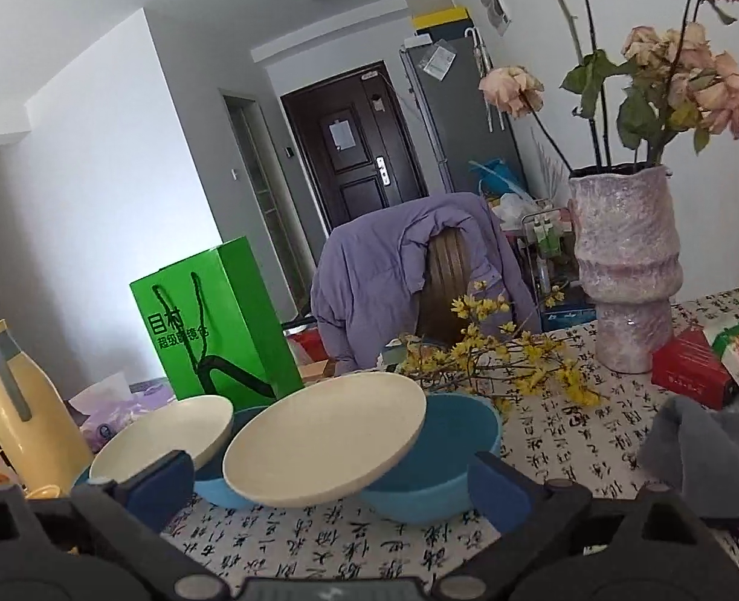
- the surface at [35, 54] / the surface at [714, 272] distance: 3.56 m.
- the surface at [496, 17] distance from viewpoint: 1.81 m.
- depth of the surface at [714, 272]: 0.75 m.
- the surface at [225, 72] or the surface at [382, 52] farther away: The surface at [382, 52].
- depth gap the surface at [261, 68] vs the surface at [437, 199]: 3.07 m.
